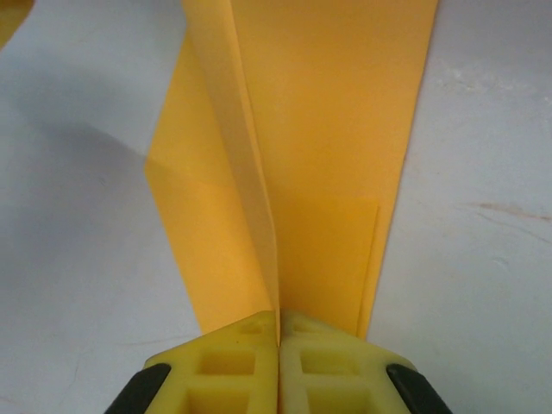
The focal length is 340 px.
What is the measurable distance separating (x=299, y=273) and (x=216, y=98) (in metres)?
0.071

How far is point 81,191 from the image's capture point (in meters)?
0.154

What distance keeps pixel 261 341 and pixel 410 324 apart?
3.8 centimetres

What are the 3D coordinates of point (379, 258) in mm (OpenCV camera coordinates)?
(28, 13, 89)

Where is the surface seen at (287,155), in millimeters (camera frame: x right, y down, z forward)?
(4, -16, 106)

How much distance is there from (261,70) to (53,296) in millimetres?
132

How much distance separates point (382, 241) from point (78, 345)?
12.7cm

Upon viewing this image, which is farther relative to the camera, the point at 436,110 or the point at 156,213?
the point at 156,213

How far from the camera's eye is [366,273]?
0.294 ft

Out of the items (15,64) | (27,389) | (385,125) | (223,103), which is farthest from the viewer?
(15,64)

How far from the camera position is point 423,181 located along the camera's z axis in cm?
8.7

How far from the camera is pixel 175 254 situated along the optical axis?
0.398 feet

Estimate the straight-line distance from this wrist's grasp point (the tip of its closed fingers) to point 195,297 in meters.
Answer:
0.035

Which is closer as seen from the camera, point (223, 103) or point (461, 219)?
point (461, 219)

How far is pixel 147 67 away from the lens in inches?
5.84

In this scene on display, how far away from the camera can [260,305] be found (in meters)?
0.104

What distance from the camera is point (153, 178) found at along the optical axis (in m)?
0.134

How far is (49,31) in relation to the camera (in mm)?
196

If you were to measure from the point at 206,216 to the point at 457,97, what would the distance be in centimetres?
8.4

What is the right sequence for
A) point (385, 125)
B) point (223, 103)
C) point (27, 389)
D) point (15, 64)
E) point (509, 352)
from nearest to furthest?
point (509, 352)
point (385, 125)
point (223, 103)
point (27, 389)
point (15, 64)

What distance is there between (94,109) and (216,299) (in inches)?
4.51

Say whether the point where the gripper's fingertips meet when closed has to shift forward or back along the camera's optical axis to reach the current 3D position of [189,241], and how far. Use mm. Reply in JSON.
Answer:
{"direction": "forward", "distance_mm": 25}

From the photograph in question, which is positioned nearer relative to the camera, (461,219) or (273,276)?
(461,219)

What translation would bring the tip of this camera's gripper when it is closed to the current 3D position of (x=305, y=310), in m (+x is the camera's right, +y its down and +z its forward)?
(0.008, -0.005, 0.002)

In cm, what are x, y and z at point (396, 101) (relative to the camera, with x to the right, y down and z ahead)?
(3.4, -2.9, 9.4)

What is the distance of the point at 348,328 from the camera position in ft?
0.293

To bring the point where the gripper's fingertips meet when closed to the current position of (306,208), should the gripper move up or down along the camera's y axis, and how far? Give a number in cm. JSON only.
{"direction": "up", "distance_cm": 3.3}
